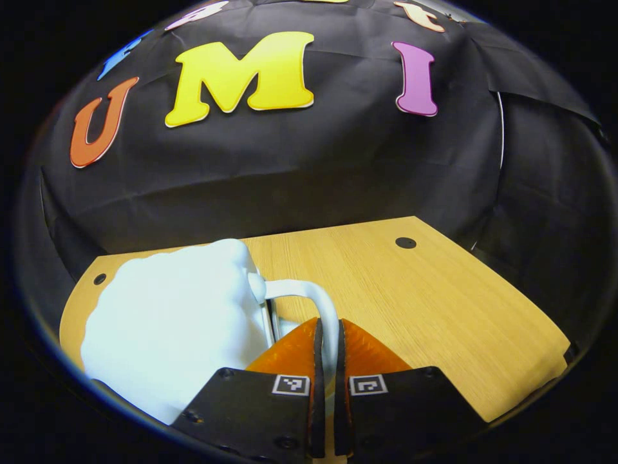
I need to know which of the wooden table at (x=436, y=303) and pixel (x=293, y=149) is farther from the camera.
Pixel (x=293, y=149).
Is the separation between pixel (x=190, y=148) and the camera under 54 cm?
Yes.
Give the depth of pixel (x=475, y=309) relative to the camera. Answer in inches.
9.5 in.
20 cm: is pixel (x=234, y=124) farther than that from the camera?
Yes.
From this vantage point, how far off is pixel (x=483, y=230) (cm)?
61.2 cm.
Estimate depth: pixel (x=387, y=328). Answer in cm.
25.1 cm.
